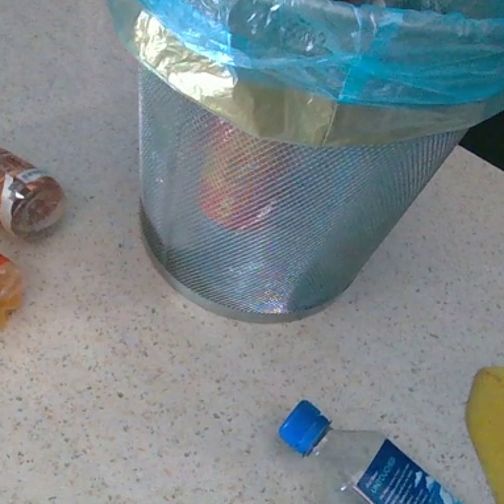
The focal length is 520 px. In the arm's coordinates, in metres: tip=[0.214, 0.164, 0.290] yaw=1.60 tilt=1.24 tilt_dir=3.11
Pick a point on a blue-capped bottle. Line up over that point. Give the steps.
Blue-capped bottle: at (361, 469)
Where the gripper would land: below the image
Offset right in the image ≈ 0.127 m
Offset up in the image ≈ 0.060 m
Image right, in the arm's axes = (cos(yaw), sin(yaw)) = (cos(1.60), sin(1.60)) = (-0.029, 1.000)
Image up, in the arm's axes = (-sin(yaw), cos(yaw)) = (-1.000, -0.029)
Move = offset right × image right + offset up × image up = 0.127 × (-0.029, 1.000) + 0.060 × (-1.000, -0.029) = (-0.064, 0.125) m
Target = tip + move = (0.214, 0.164) + (-0.064, 0.125) = (0.150, 0.289) m
Length of the move = √((-0.064)² + 0.125²) = 0.140 m
Already lined up (within 0.02 m)? 0.140 ≥ 0.02, so no
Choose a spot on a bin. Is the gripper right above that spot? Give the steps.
Bin: at (282, 213)
Where the gripper would land: below the image
Offset right in the image ≈ 0.067 m
Offset up in the image ≈ 0.175 m
Image right, in the arm's axes = (cos(yaw), sin(yaw)) = (cos(1.60), sin(1.60)) = (-0.029, 1.000)
Image up, in the arm's axes = (-sin(yaw), cos(yaw)) = (-1.000, -0.029)
Move = offset right × image right + offset up × image up = 0.067 × (-0.029, 1.000) + 0.175 × (-1.000, -0.029) = (-0.177, 0.062) m
Target = tip + move = (0.214, 0.164) + (-0.177, 0.062) = (0.037, 0.226) m
Length of the move = √((-0.177)² + 0.062²) = 0.188 m
Lined up (within 0.02 m)? 0.188 ≥ 0.02, so no
